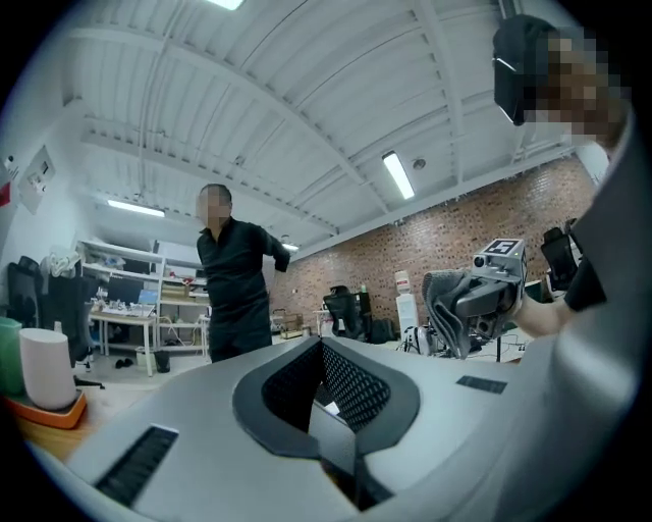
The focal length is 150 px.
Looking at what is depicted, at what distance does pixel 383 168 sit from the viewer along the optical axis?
7.707 ft

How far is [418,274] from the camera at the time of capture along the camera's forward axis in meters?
2.920

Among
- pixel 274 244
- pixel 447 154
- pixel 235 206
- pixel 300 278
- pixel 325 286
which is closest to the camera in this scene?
pixel 274 244

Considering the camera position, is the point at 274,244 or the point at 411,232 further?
the point at 411,232

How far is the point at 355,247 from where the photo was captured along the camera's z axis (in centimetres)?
393.3

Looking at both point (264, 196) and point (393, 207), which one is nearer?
point (264, 196)

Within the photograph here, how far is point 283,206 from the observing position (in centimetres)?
301.0

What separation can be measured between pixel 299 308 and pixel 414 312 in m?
3.384

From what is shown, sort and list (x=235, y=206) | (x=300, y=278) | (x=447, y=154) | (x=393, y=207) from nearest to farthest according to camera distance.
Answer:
(x=447, y=154)
(x=235, y=206)
(x=393, y=207)
(x=300, y=278)

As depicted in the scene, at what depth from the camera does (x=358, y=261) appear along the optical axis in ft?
12.517

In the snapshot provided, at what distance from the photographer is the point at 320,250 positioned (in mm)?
4574

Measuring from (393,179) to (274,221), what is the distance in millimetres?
2854

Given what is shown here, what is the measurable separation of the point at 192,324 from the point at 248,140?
126.15 inches

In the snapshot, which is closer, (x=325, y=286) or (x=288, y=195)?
(x=288, y=195)

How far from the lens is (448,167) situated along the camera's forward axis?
2240 millimetres

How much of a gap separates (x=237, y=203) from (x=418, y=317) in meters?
4.374

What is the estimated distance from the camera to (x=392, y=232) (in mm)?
3382

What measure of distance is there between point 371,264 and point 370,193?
164.9 centimetres

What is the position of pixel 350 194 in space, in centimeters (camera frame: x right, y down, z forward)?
(54.7, -134.1, 298.8)

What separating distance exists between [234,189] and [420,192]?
3775 millimetres

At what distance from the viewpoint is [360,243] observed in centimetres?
386.1

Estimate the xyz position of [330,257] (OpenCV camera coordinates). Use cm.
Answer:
(17.9, -5.9, 435.7)

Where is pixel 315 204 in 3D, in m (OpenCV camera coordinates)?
(-0.195, -1.196, 3.220)
